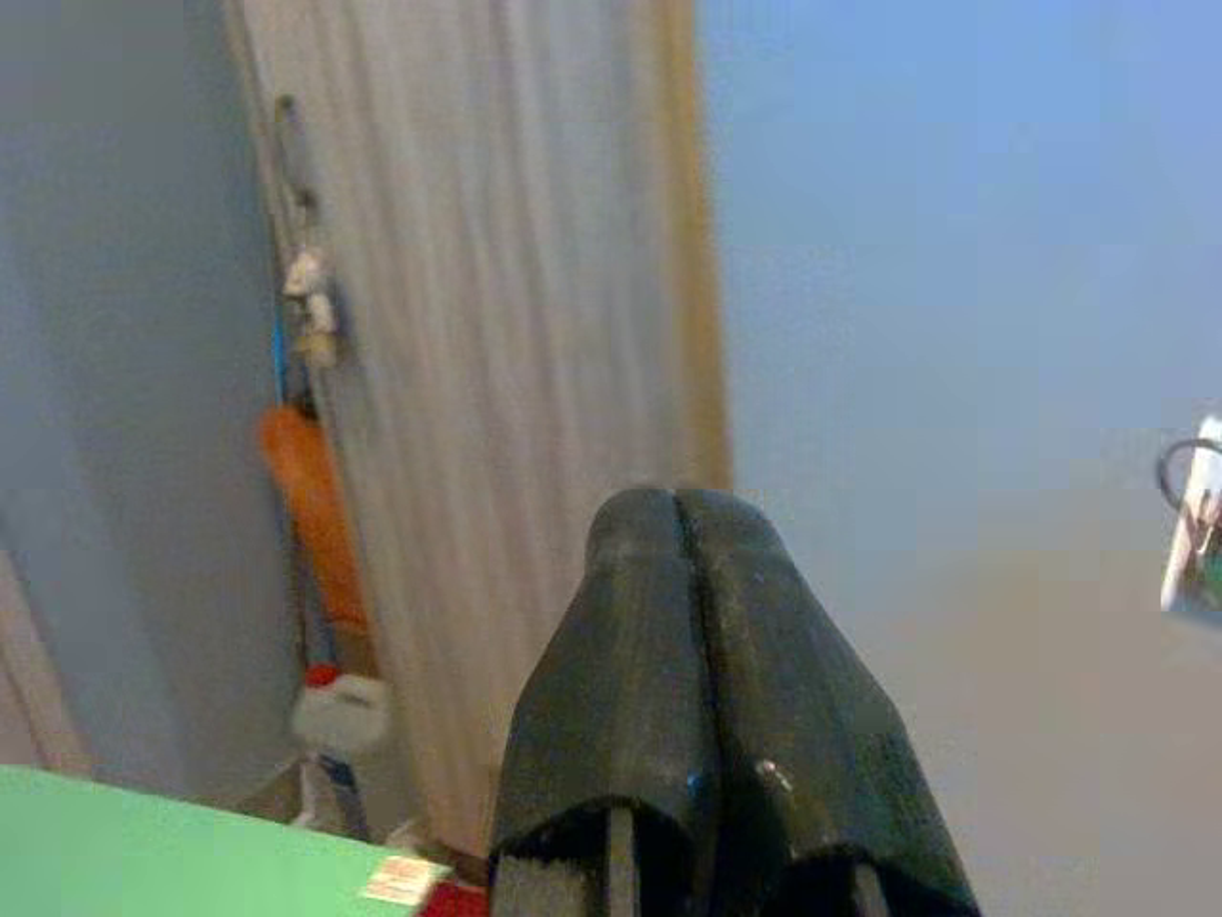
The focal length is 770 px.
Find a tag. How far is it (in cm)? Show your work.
Location: (1194, 522)
Edge pixels: (1187, 438), (1187, 618)
Span in pixels = 618 − 438 = 180 px
True span ≈ 8.6 cm
Depth = focal length × true span ÷ span in pixels = 770 × 8.6 ÷ 180 = 36.8 cm
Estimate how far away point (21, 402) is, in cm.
84.3
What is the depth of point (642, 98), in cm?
58.7
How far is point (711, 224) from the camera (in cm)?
43.0
